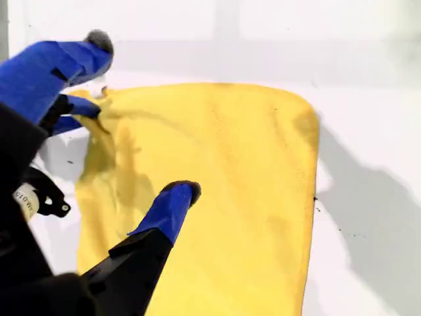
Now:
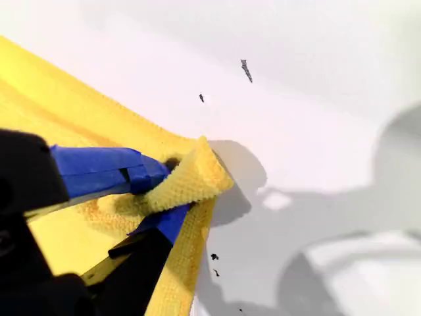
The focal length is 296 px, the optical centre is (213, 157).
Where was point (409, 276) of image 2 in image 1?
out of view
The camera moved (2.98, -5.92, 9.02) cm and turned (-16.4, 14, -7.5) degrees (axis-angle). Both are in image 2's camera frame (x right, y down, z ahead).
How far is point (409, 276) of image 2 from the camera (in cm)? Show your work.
Same point in image 1: out of view, so can't triangulate
Estimated depth ≈ 10.2 cm
